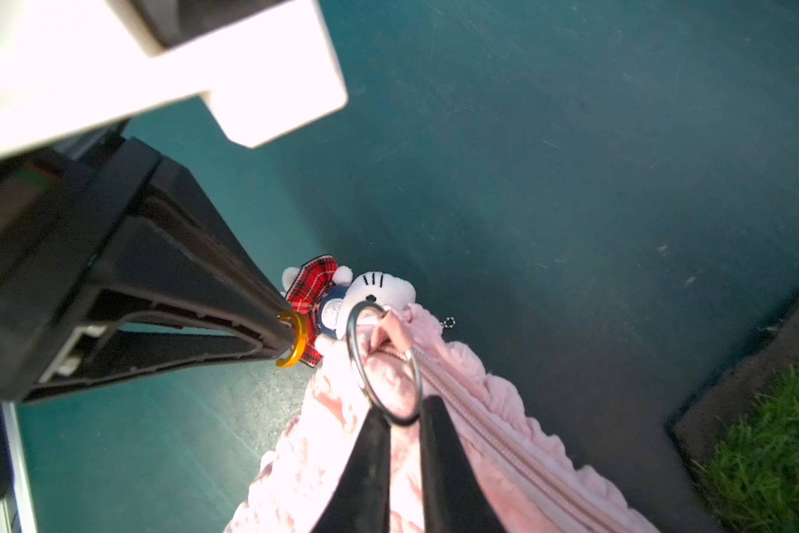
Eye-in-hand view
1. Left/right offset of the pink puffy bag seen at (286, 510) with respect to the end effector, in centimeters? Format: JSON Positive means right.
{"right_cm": -5.4}
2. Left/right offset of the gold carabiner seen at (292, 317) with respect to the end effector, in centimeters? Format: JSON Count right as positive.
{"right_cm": -5.1}
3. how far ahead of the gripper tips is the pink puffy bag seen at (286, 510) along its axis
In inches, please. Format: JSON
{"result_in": 0.4}
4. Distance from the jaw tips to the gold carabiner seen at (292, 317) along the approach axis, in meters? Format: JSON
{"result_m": 0.047}
